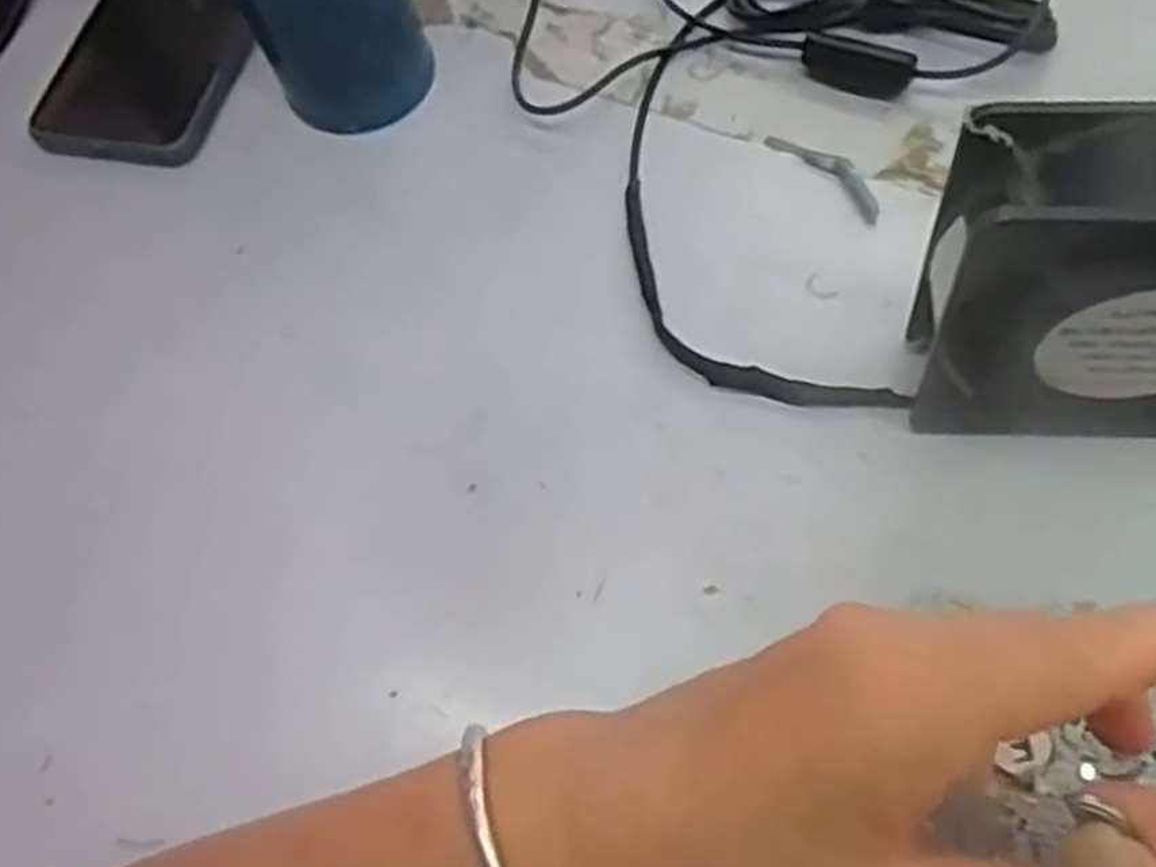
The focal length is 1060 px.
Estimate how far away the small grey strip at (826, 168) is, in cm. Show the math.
Edge pixels: (769, 136), (877, 223)
True size ≈ 5.5 cm
Apparent size = sqrt((877 - 769)^2 + (223 - 136)^2) = 139 px
Depth = focal length * true size / apparent size = 1060 * 5.5 / 139 = 41.9 cm
